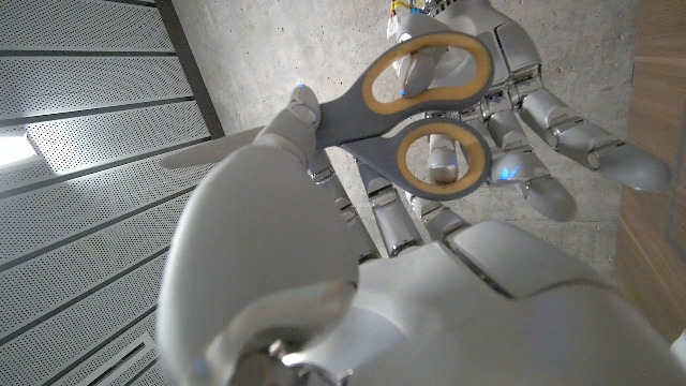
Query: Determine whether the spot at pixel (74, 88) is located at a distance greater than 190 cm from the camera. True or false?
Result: false
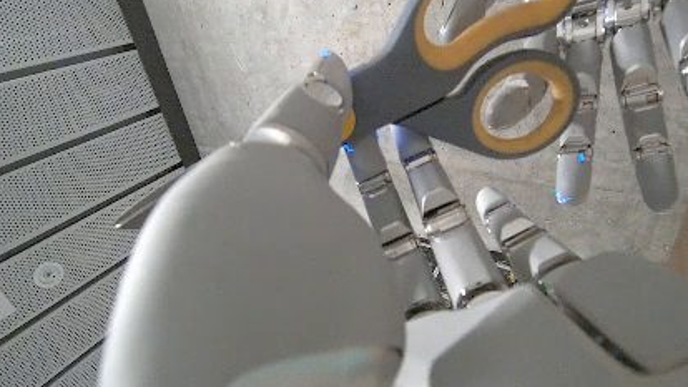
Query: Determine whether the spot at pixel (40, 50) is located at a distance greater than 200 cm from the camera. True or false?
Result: false
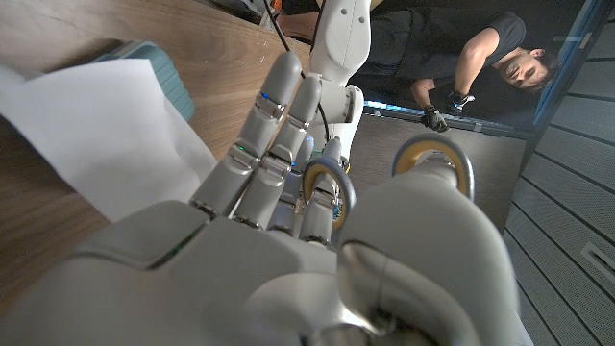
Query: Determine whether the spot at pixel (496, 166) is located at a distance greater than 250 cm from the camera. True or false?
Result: false
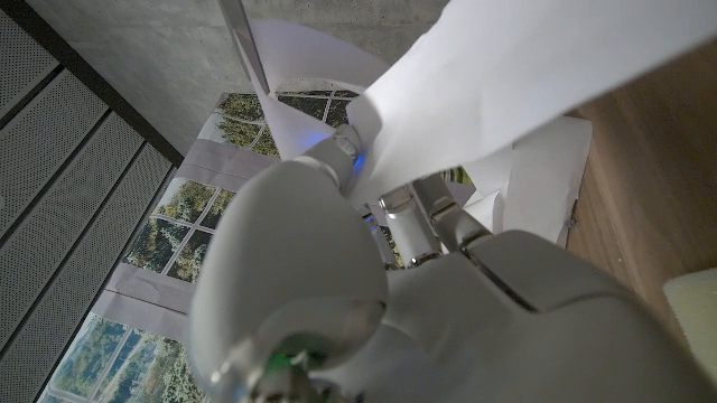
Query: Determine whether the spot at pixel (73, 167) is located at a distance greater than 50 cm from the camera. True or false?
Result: true
